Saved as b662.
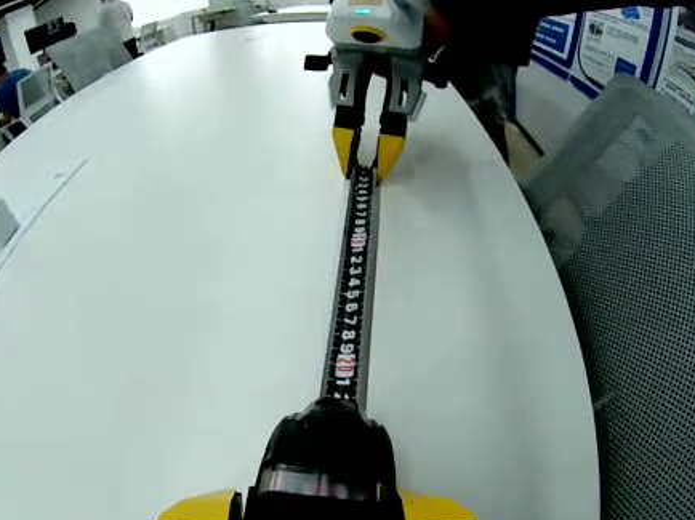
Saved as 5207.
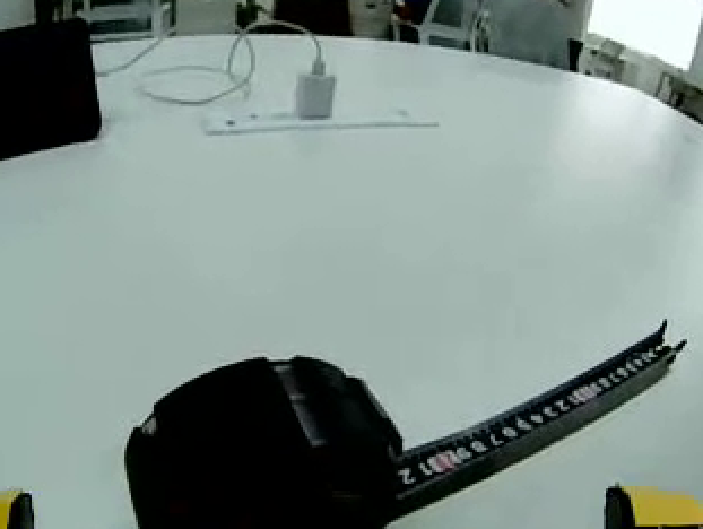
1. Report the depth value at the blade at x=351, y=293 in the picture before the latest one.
22 cm
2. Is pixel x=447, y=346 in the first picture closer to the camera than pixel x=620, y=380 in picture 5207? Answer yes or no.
yes
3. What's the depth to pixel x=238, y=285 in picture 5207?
28 cm
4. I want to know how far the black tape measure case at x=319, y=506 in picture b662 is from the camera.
7 cm
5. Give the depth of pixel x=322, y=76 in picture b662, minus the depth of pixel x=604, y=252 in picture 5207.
20 cm
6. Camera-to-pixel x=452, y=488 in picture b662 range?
15 cm
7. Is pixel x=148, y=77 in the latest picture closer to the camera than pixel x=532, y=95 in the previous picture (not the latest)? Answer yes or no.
yes
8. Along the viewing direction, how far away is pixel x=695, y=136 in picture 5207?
107 cm
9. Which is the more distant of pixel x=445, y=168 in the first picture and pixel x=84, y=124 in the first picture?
pixel x=84, y=124 in the first picture
